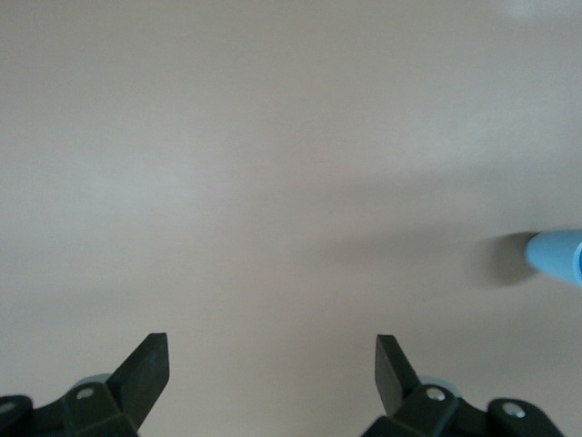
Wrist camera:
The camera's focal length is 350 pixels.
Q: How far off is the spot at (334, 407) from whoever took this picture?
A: 53.2 cm.
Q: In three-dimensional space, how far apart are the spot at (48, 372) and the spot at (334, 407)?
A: 42.2 cm.
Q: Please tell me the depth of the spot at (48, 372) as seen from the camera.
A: 50.6 cm.
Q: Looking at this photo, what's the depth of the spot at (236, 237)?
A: 49.9 cm.
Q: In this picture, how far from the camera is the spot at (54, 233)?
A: 48.7 cm.
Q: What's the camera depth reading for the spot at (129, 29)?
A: 46.5 cm.
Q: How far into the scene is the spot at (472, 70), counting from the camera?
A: 49.2 cm.
